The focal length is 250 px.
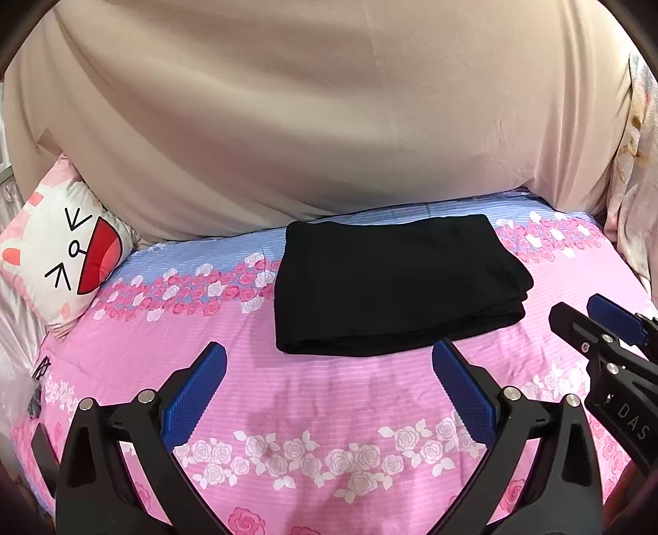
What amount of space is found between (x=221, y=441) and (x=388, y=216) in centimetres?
45.1

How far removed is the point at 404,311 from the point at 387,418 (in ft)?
0.372

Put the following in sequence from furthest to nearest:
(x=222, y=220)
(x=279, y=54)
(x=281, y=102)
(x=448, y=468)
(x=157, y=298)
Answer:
(x=222, y=220), (x=157, y=298), (x=281, y=102), (x=279, y=54), (x=448, y=468)

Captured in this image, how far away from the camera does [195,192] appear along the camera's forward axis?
41.2 cm

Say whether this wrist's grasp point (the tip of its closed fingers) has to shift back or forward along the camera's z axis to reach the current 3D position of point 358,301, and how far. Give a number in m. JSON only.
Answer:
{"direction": "forward", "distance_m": 0.142}

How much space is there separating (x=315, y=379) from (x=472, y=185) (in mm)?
423

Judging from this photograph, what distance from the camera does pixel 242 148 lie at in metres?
0.324

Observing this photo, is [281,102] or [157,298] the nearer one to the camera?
[281,102]

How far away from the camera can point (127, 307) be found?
0.392 m

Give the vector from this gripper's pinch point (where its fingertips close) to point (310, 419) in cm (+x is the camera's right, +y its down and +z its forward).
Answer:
(-1.7, 11.8, 9.0)

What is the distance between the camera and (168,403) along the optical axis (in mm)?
62

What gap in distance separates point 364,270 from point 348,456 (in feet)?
0.689

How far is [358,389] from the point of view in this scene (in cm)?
24.0

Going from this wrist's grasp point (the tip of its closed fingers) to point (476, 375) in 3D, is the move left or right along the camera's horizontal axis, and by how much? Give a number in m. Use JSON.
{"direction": "right", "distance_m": 0.056}

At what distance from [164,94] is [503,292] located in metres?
0.519

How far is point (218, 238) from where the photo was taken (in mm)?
528

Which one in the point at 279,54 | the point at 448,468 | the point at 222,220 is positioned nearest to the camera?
the point at 448,468

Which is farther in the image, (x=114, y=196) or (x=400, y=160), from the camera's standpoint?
(x=114, y=196)

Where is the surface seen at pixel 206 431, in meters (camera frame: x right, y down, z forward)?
(-0.133, 0.181, 0.212)

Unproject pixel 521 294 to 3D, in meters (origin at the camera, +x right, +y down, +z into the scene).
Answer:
(0.227, 0.031, 0.231)

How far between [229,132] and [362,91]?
0.188 metres

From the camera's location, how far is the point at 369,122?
296 millimetres

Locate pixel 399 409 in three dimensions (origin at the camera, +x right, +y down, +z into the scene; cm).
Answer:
(7.1, 14.0, 21.5)

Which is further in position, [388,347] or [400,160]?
[400,160]

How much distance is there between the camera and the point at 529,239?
0.366 metres

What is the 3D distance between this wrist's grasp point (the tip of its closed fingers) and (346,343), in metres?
0.139

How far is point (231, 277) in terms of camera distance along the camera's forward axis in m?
0.418
